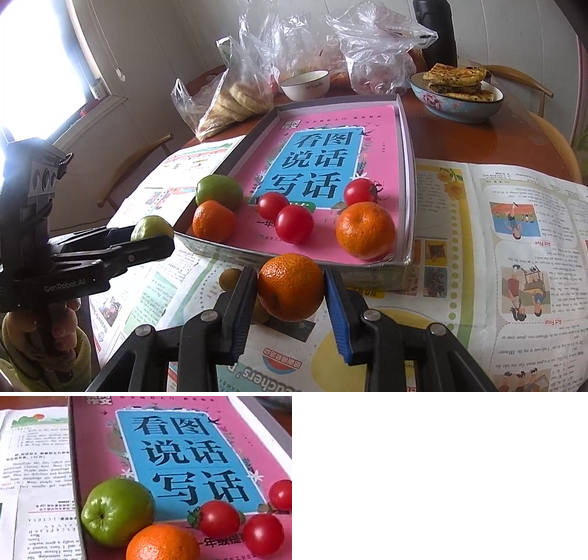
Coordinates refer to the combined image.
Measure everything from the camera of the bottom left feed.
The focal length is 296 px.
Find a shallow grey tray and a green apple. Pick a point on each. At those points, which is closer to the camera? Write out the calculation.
Shallow grey tray: pixel (270, 424), depth ≈ 32.3 cm
Green apple: pixel (116, 510), depth ≈ 16.7 cm
Depths: 16.7 < 32.3
Answer: green apple
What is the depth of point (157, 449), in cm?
28.0
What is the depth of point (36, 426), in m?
0.291
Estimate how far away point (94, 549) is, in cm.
19.2
